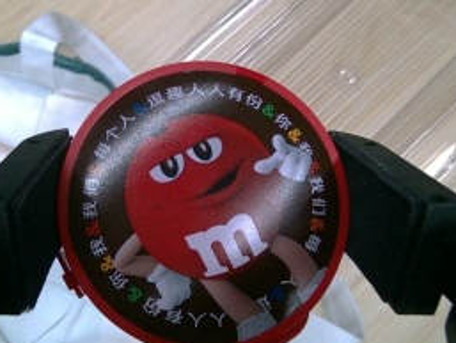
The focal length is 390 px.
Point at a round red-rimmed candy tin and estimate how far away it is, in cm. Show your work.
Position in the image: (204, 207)
Endpoints: (59, 208), (348, 208)
Apparent span = 348 − 59 = 289 px
True span ≈ 6.3 cm
Depth = focal length × true span / apparent span = 390 × 6.3 / 289 = 8.5 cm
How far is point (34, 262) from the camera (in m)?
0.076
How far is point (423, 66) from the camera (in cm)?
31.4
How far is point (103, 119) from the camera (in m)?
0.085
